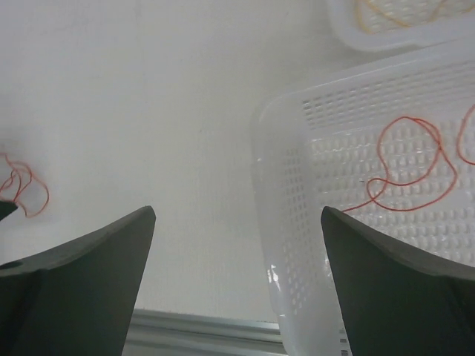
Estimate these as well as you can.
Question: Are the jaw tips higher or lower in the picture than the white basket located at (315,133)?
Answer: lower

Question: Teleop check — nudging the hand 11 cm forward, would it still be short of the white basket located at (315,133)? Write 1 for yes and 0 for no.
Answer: 1

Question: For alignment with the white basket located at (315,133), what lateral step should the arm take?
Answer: right: 9 cm

